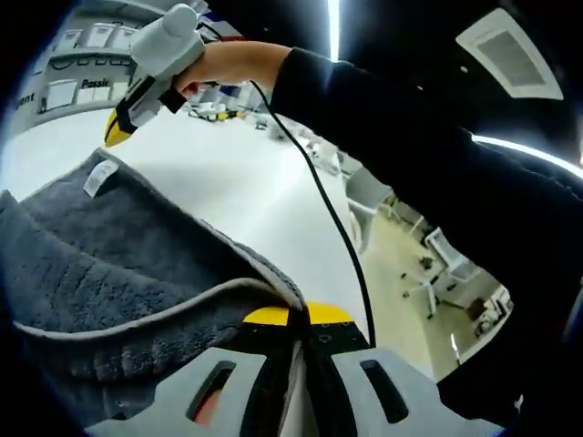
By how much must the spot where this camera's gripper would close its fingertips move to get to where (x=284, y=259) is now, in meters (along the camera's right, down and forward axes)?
(-0.008, -0.009, 0.072)

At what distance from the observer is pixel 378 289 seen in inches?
60.36

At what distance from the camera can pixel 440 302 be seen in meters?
1.67

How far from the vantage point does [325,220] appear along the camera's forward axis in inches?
12.45

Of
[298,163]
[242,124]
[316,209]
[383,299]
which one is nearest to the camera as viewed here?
[316,209]

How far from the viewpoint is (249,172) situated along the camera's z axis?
368 mm

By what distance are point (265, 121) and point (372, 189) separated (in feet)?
3.06

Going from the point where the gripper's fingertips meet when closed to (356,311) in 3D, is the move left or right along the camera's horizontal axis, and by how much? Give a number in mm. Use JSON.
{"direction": "right", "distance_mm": 62}

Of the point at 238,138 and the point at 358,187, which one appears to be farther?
the point at 358,187

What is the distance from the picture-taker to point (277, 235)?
22.7 cm

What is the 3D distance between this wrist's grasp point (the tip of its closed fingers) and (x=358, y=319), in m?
0.09

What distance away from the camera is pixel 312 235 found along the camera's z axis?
0.851 feet

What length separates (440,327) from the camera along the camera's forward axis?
1.31 meters

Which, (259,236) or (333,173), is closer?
(259,236)

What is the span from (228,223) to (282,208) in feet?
0.33

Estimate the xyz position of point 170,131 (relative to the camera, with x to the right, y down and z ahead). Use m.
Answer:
(-0.357, -0.250, 0.432)

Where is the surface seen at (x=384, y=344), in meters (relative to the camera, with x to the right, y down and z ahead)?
(0.622, 0.876, 1.032)

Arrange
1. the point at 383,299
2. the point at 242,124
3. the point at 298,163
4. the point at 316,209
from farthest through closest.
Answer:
the point at 383,299 → the point at 242,124 → the point at 298,163 → the point at 316,209

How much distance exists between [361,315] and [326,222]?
172 millimetres

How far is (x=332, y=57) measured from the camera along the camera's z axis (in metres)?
2.93

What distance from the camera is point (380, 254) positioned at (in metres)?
2.09

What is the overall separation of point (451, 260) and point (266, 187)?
1.75 meters

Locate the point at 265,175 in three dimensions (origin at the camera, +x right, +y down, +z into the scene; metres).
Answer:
(-0.061, -0.089, 0.390)

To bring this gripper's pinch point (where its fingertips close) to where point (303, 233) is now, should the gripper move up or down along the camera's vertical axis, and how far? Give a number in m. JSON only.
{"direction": "up", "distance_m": 0.031}

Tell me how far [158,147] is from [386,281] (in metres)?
1.96

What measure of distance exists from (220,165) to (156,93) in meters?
0.21

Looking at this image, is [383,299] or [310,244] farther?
[383,299]
